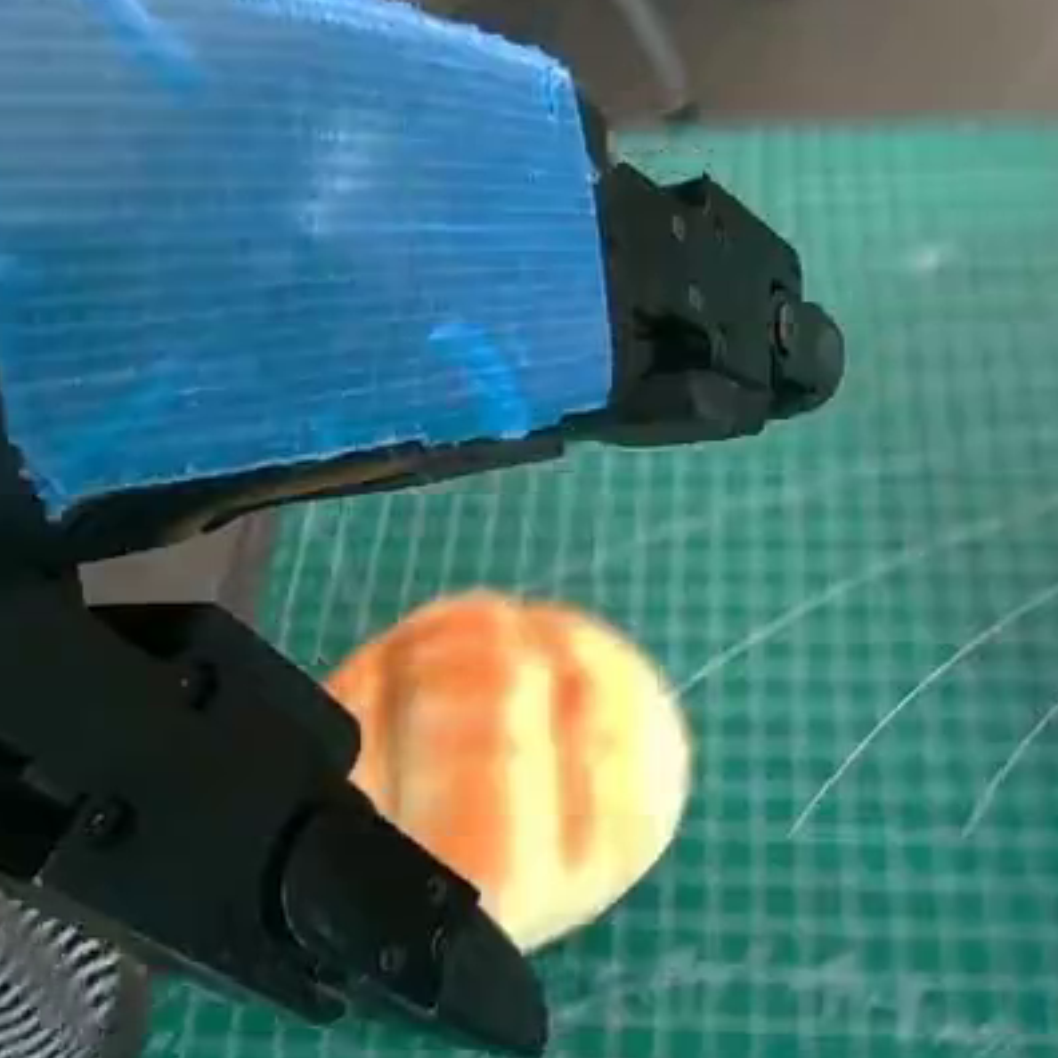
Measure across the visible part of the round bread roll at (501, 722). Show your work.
Physical span: about 7.2 cm
Edges: (402, 623), (647, 869)
Span in pixels = sqrt((647 - 402)^2 + (869 - 623)^2) = 347 px
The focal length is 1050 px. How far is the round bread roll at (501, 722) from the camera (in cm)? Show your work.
Depth = focal length * physical span / span in pixels = 1050 * 7.2 / 347 = 21.8 cm
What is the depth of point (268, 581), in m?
0.28
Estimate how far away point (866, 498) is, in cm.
27.5
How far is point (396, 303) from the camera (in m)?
0.07
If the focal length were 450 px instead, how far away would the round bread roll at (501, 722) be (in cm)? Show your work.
Depth = focal length * physical span / span in pixels = 450 * 7.2 / 347 = 9.3 cm
